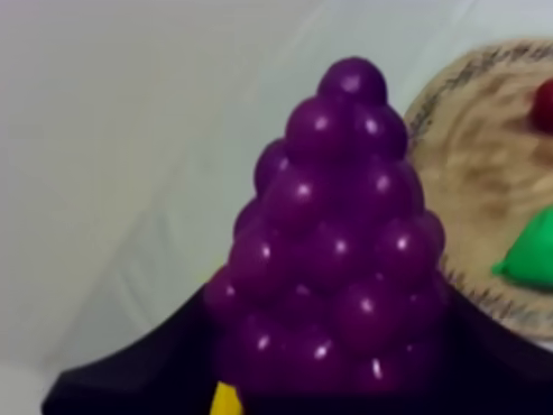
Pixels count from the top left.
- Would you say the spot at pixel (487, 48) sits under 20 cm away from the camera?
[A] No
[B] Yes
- [A] No
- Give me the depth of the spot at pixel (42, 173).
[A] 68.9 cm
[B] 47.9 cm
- [B] 47.9 cm
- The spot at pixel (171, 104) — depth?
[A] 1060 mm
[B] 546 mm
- [B] 546 mm
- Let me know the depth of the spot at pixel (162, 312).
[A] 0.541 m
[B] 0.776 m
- [A] 0.541 m
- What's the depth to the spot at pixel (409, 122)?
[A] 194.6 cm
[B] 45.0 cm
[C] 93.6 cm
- [B] 45.0 cm
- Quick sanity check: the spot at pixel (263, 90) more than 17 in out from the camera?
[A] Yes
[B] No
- [A] Yes
